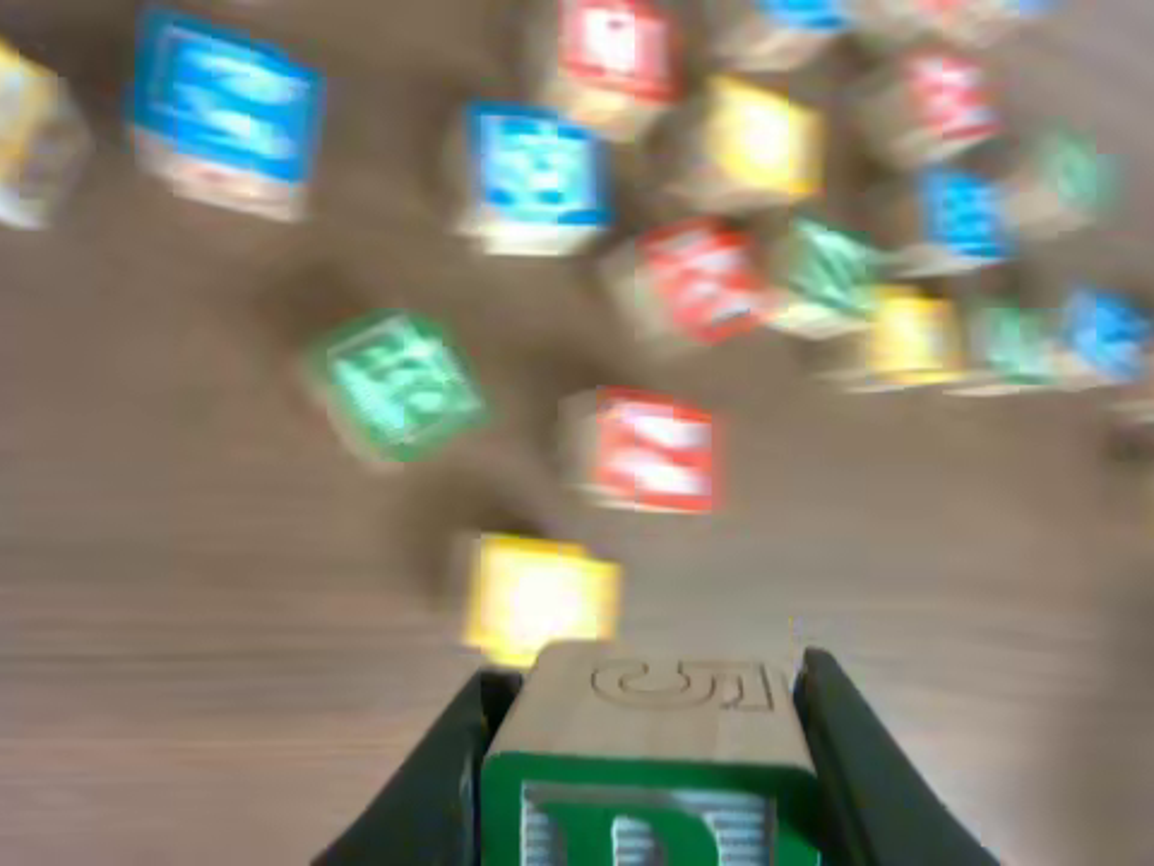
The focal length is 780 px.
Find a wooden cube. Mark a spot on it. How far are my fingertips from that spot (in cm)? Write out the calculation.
Where the fingertips would meet: at (628, 710), depth ~ 9.5 cm
Wooden cube: at (638, 436), depth ~ 22.7 cm
Ahead = object depth - fingertip depth = 22.7 - 9.5 = 13.2 cm
Right of the fingertips ~ 0.1 cm
Down from the fingertips ~ -3.3 cm
Distance = sqrt(ahead**2 + right**2 + down**2) = sqrt(13.2**2 + 0.1**2 + (-3.3)**2) = 13.6 cm
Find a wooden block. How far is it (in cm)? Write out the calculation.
Position in the image: (647, 761)
Opposite edges: (489, 754), (809, 754)
Apparent span = 809 - 489 = 320 px
True span ~ 2.9 cm
Distance = focal length * true span / apparent span = 780 * 2.9 / 320 = 7.1 cm
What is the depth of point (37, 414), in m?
0.189
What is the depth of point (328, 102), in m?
0.222
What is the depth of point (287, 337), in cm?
21.3
